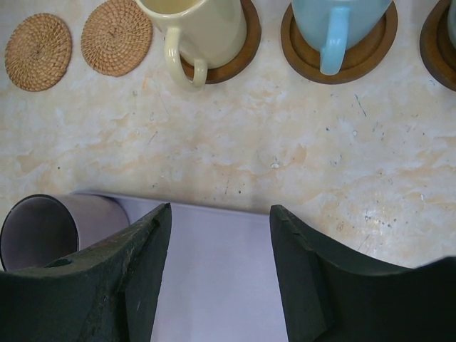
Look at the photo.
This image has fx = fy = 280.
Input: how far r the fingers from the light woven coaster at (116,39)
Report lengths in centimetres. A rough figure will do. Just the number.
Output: 30
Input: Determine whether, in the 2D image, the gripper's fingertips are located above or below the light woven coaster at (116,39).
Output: below
